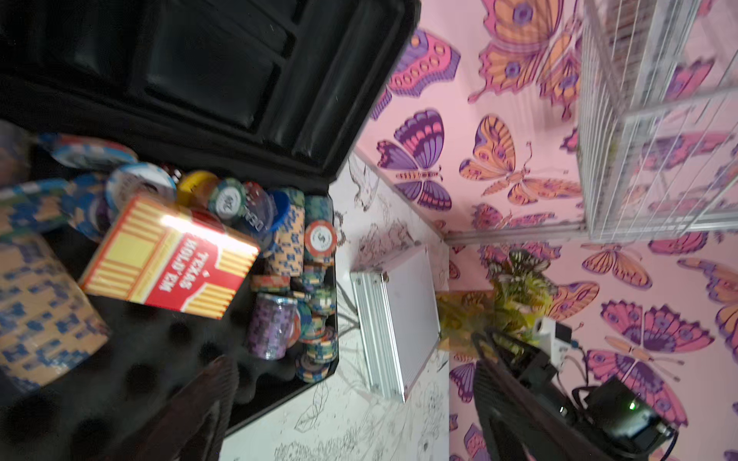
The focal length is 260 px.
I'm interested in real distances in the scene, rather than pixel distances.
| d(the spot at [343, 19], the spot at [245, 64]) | 106 mm |
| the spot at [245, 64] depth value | 228 mm |
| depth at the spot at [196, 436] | 67 mm |
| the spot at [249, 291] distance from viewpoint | 250 mm |
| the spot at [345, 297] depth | 422 mm |
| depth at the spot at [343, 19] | 253 mm |
